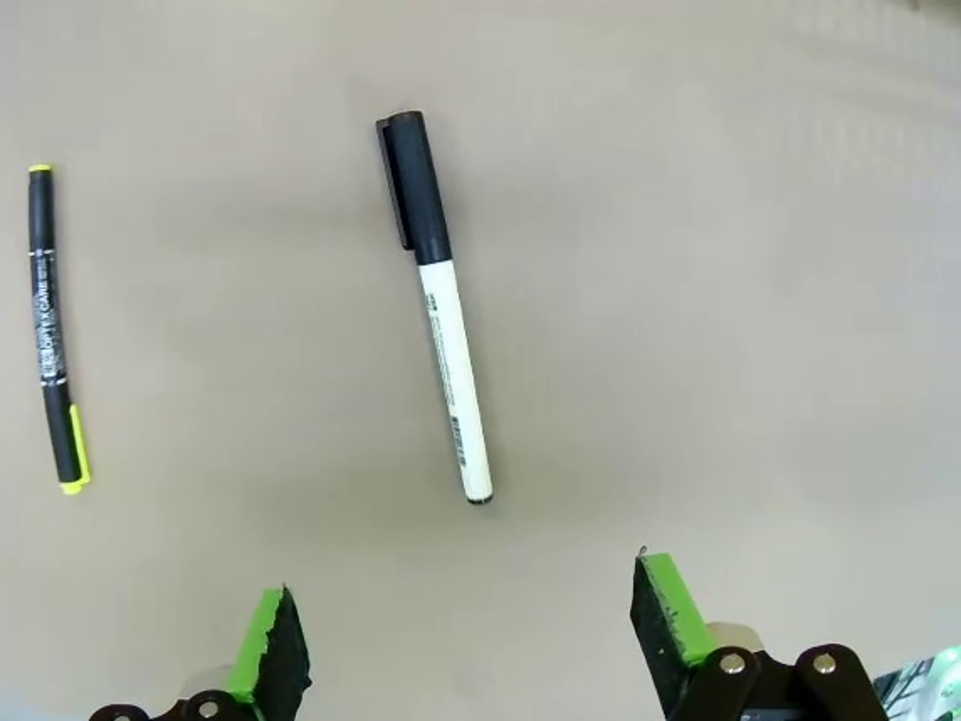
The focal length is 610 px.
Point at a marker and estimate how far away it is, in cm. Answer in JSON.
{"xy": [402, 135], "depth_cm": 18.4}
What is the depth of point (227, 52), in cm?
18.6
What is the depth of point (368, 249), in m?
0.20
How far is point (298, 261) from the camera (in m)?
0.20
